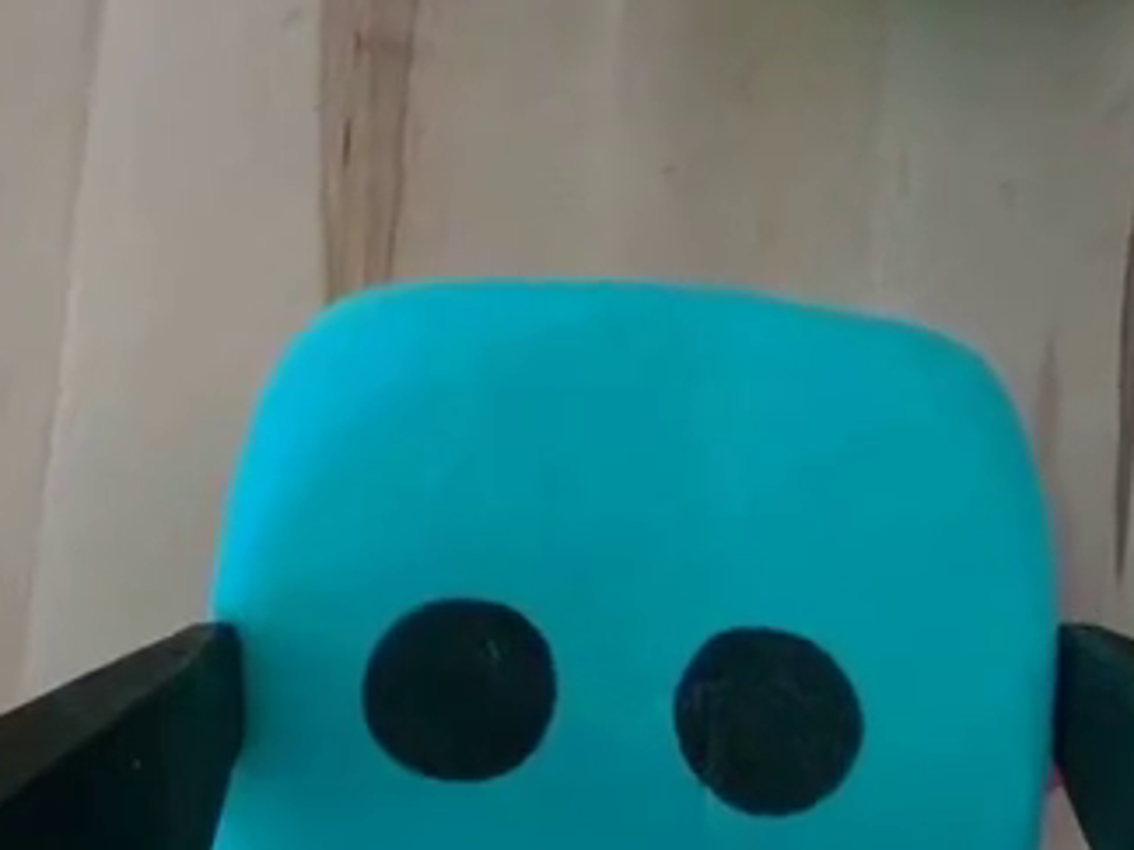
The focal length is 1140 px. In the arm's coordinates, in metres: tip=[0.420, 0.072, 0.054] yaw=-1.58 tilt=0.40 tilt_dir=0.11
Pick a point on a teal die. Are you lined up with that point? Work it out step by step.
Teal die: pixel (642, 575)
Going straight down, the gripper lands at: (650, 666)
Offset right in the picture ≈ -0.001 m
Offset up in the picture ≈ 0.009 m
Picture right, in the arm's axes = (cos(yaw), sin(yaw)) = (cos(-1.58), sin(-1.58)) = (-0.009, -1.000)
Picture up, in the arm's axes = (-sin(yaw), cos(yaw)) = (1.000, -0.009)
Move = offset right × picture right + offset up × picture up = -0.001 × (-0.009, -1.000) + 0.009 × (1.000, -0.009) = (0.009, 0.001) m
Goal = tip + move = (0.420, 0.072) + (0.009, 0.001) = (0.429, 0.073) m
Length of the move = √(0.009² + 0.001²) = 0.009 m
Lined up (within 0.02 m)? 0.009 < 0.02, so yes
